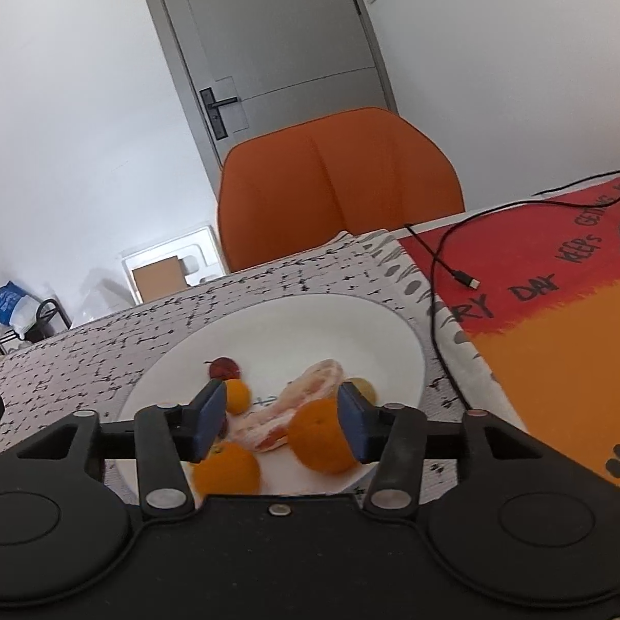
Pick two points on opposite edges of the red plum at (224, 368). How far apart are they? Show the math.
Physical size ≈ 2.4 cm
Opposite edges: (208, 370), (239, 367)
Size in the image = √((239 − 208)² + (370 − 367)²) = 31 px
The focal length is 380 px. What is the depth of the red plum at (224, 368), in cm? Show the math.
Distance from the camera = focal length × physical size ÷ size in the image = 380 × 2.4 ÷ 31 = 29.4 cm
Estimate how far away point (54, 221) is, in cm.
163.2
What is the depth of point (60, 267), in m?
1.74
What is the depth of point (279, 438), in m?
0.21
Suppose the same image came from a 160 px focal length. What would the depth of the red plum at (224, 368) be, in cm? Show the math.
Distance from the camera = focal length × physical size ÷ size in the image = 160 × 2.4 ÷ 31 = 12.4 cm
